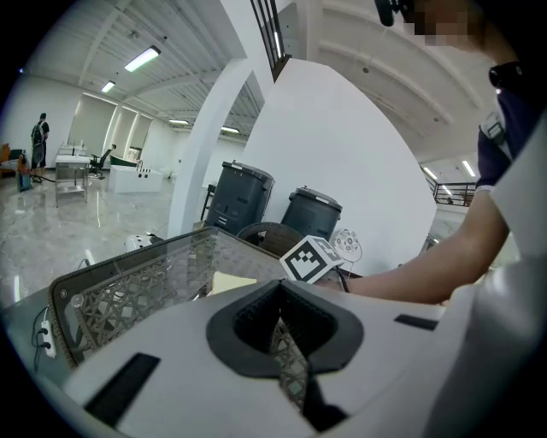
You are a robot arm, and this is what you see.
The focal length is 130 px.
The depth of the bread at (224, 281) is 0.285 m.
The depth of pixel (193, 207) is 1.397 m.
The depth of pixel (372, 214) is 1.820 m.
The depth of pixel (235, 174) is 1.253 m.
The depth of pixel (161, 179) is 2.982 m.
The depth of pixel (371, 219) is 1.831 m.
